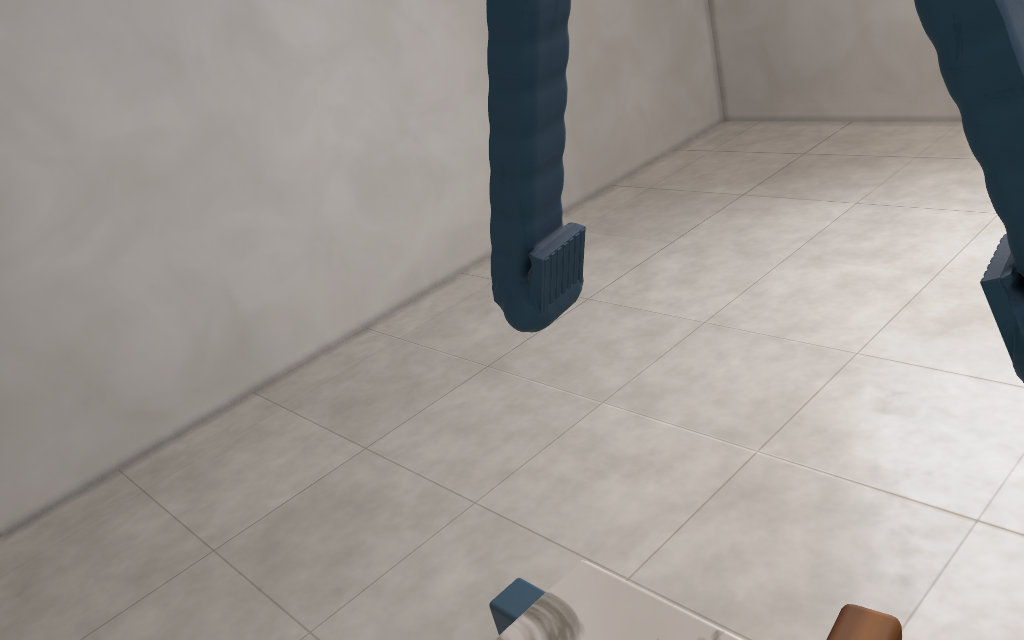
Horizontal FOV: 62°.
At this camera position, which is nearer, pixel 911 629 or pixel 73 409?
pixel 911 629

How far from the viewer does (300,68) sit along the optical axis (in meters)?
3.268

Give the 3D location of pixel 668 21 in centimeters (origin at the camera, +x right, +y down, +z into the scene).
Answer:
(84.6, -161.4, 465.6)

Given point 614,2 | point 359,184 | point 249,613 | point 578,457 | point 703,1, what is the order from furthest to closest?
point 703,1 → point 614,2 → point 359,184 → point 578,457 → point 249,613

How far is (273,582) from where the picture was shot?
2.287m

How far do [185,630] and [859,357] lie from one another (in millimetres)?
2028

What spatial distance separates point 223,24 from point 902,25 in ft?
10.304

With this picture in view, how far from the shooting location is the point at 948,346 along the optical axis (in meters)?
2.516

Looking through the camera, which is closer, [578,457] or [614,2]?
[578,457]

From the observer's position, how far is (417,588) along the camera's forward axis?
6.996 ft

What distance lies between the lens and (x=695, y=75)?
489.1cm

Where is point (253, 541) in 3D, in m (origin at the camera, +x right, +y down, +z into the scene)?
(-0.743, 0.636, 2.474)

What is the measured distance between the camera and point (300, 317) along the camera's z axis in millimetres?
3446

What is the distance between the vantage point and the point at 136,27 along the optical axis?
9.357ft

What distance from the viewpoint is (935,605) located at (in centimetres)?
172.5

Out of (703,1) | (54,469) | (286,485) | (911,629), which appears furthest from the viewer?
(703,1)

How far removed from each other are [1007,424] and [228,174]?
260.7 cm

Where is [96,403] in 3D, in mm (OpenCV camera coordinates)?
(-1432, 288, 2967)

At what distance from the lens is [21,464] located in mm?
2838

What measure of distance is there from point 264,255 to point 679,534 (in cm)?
197.2

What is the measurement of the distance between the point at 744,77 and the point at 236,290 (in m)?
3.163

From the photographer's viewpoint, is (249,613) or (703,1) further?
(703,1)

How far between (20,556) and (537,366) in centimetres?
175.5
